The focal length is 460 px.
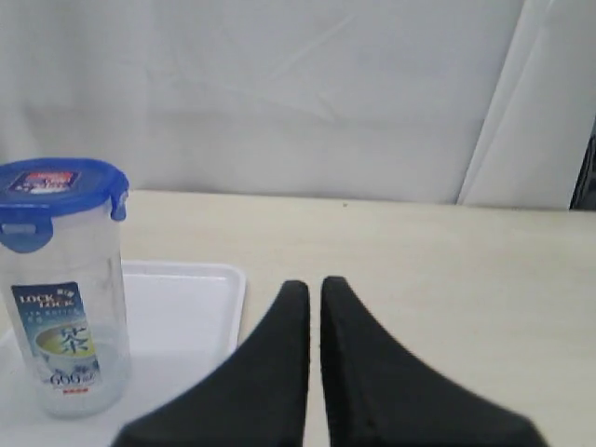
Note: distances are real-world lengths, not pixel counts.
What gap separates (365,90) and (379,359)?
2.010ft

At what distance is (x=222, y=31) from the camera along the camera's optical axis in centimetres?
61.9

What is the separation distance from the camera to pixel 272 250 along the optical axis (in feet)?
1.89

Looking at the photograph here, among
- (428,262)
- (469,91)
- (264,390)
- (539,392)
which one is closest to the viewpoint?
(264,390)

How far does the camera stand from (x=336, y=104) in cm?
66.3

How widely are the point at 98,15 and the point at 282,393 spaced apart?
67.3 centimetres

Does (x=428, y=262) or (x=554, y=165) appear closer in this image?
(x=428, y=262)

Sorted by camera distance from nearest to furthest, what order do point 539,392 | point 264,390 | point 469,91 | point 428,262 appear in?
point 264,390 < point 539,392 < point 428,262 < point 469,91

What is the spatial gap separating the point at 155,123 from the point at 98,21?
0.494ft

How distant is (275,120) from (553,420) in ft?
1.60

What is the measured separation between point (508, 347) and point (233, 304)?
271mm

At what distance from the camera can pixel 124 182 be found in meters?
0.31

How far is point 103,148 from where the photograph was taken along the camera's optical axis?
704 millimetres

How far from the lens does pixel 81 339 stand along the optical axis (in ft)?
1.04

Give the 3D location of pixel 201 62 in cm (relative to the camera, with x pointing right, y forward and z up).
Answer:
(-13.3, 64.1, 19.7)

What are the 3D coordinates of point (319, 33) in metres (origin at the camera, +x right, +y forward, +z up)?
(0.030, 0.618, 0.229)

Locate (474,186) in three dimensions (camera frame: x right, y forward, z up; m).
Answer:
(0.275, 0.715, 0.028)

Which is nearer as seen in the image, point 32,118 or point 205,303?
point 205,303

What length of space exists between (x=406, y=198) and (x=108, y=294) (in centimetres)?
51.7

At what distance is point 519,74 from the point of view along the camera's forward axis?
635mm

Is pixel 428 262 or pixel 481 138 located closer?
pixel 428 262

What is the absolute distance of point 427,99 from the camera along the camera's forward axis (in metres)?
0.66

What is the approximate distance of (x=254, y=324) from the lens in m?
0.45
